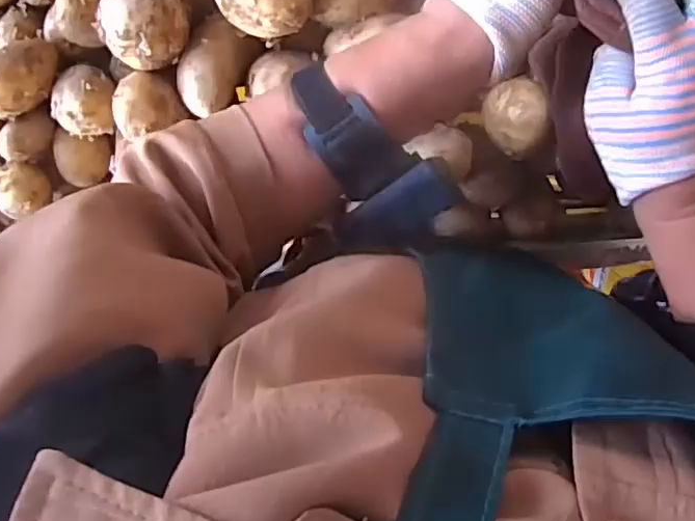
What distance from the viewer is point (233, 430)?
0.166 m

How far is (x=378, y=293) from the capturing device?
0.252 m

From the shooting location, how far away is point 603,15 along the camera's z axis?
0.909ft

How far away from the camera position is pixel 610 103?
0.291 m

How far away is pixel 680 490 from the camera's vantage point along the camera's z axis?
6.78 inches

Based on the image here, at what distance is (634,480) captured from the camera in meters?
0.177

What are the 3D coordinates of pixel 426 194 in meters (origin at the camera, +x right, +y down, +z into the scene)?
(0.042, -0.035, 0.339)

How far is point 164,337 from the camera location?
9.11 inches

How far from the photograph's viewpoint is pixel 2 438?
154mm

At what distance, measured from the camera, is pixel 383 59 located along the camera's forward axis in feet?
1.014
